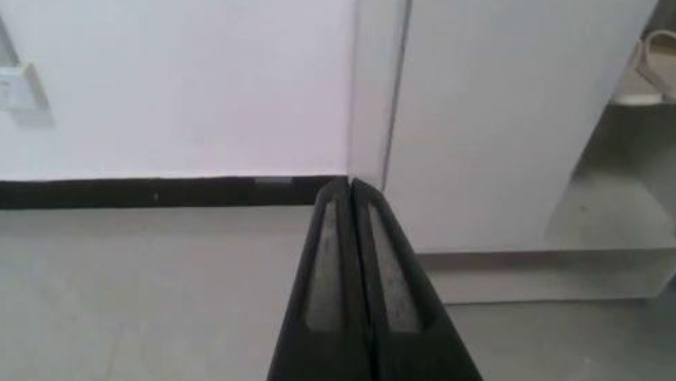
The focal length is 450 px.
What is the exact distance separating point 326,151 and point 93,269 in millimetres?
457

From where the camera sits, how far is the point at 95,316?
2.197 feet

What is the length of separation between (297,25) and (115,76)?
0.990ft

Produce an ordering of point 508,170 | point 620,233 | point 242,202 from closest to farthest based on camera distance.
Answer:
point 508,170
point 620,233
point 242,202

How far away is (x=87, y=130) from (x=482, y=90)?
641 millimetres

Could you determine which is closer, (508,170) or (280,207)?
(508,170)

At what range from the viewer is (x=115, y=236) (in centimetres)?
79.0

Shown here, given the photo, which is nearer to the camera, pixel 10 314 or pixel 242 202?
pixel 10 314

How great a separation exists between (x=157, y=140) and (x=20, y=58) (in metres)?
0.235

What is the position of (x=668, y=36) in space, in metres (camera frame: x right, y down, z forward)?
(0.462, -0.215, 0.659)

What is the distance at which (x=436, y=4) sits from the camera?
1.396 ft

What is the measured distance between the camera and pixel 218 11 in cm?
66.4

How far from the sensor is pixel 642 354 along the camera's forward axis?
699 mm

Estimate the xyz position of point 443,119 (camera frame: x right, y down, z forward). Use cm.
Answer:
(11.5, -7.8, 50.6)

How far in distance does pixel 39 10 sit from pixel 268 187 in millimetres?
452

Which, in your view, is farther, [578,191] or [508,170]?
[578,191]

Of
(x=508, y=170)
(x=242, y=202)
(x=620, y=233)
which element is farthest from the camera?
(x=242, y=202)

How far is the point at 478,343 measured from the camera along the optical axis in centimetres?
68.9

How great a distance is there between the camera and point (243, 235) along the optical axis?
81.4 cm

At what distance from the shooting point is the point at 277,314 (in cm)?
69.8

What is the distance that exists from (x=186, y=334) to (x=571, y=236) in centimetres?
60.2

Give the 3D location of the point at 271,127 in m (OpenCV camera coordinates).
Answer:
(-0.120, -0.110, 0.785)

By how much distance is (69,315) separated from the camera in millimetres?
668
